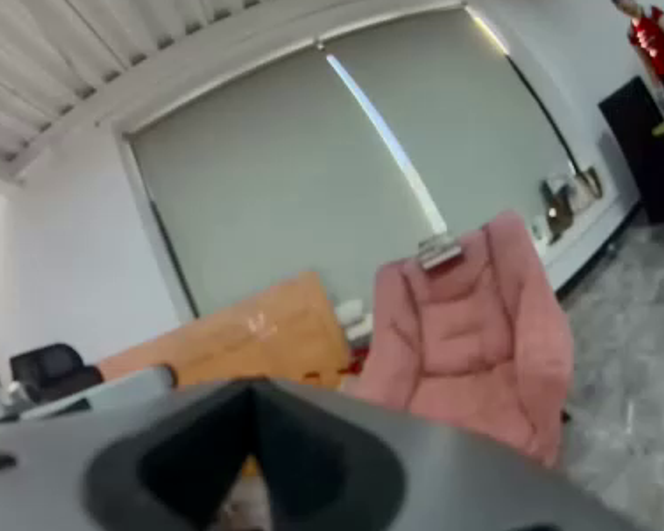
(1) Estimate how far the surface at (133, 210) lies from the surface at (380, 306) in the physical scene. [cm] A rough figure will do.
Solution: Roughly 152 centimeters in a straight line.
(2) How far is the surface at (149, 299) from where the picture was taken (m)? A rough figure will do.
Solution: About 1.31 meters.
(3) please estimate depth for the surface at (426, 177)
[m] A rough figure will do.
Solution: 1.80 meters, roughly.
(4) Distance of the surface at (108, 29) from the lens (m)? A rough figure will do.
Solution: Roughly 0.91 meters.
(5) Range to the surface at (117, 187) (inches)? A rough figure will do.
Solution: Maybe 51 inches.
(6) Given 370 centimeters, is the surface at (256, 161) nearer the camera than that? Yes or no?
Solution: yes
